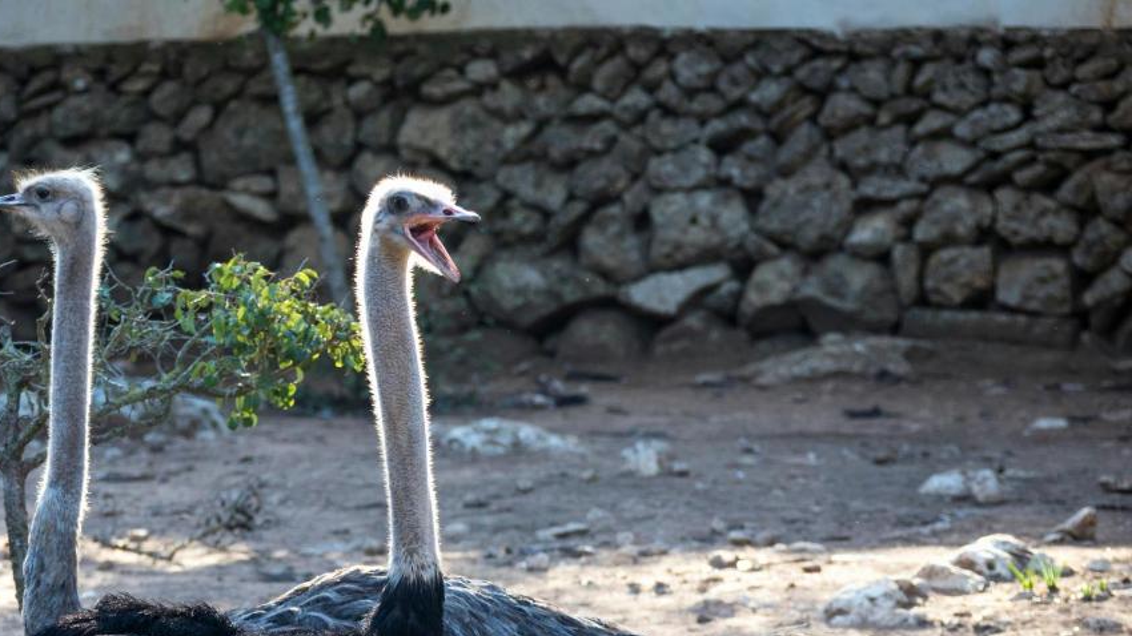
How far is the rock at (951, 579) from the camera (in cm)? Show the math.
Opposite edges: (914, 574), (988, 585)
True size ≈ 25.8 cm
Size in pixels = √((988 − 914)² + (585 − 574)²) = 75 px
Focal length ≈ 4130 px
Distance = focal length × true size ÷ size in pixels = 4130 × 25.8 ÷ 75 = 1420.7 cm
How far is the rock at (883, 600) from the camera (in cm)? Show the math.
Opposite edges: (823, 606), (923, 601)
True size ≈ 32.6 cm
Size in pixels = √((923 − 823)² + (606 − 601)²) = 100 px
Distance = focal length × true size ÷ size in pixels = 4130 × 32.6 ÷ 100 = 1346.4 cm
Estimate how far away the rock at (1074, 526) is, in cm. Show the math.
Opposite edges: (1044, 534), (1097, 533)
True size ≈ 20.2 cm
Size in pixels = √((1097 − 1044)² + (534 − 533)²) = 53 px
Distance = focal length × true size ÷ size in pixels = 4130 × 20.2 ÷ 53 = 1574.1 cm
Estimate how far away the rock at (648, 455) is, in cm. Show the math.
Opposite edges: (621, 458), (668, 458)
True size ≈ 21.1 cm
Size in pixels = 668 − 621 = 47 px
Distance = focal length × true size ÷ size in pixels = 4130 × 21.1 ÷ 47 = 1854.1 cm
